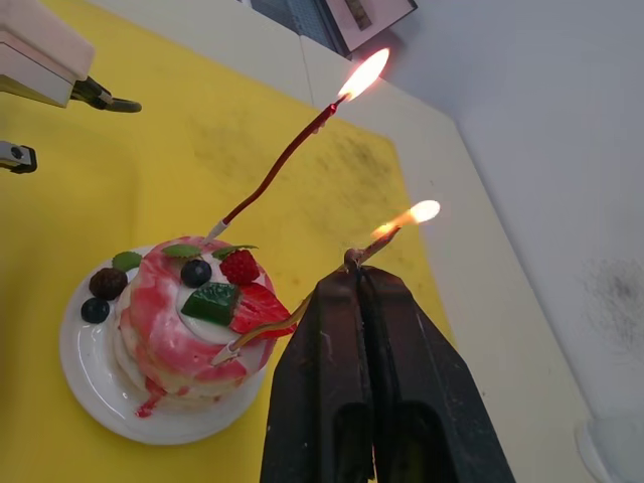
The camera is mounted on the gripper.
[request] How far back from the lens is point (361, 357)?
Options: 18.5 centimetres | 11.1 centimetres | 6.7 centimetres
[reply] 6.7 centimetres
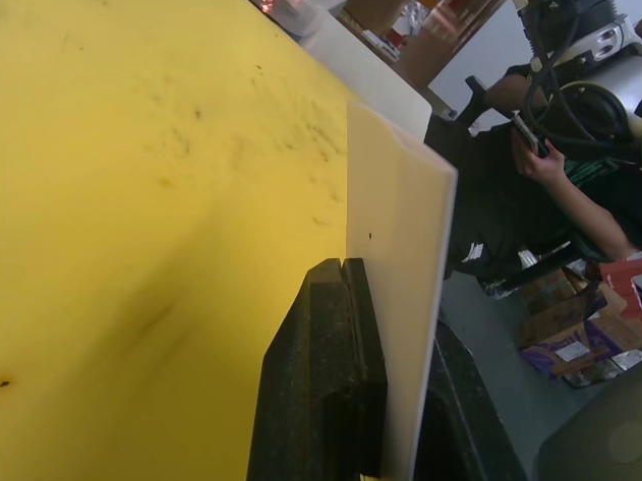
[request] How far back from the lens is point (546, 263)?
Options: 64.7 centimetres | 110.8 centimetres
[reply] 110.8 centimetres
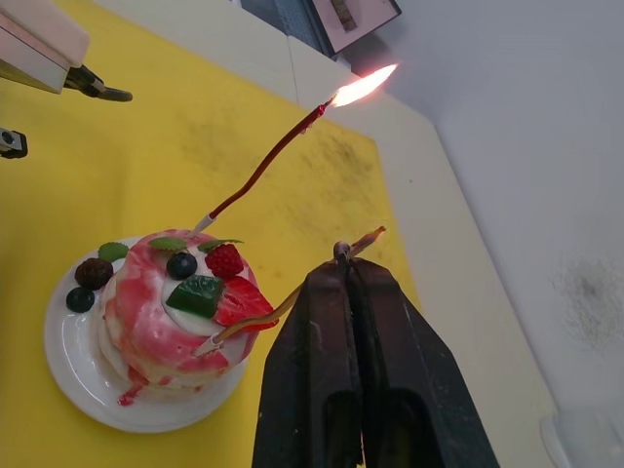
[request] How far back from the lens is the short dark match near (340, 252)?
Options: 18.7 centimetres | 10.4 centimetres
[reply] 10.4 centimetres
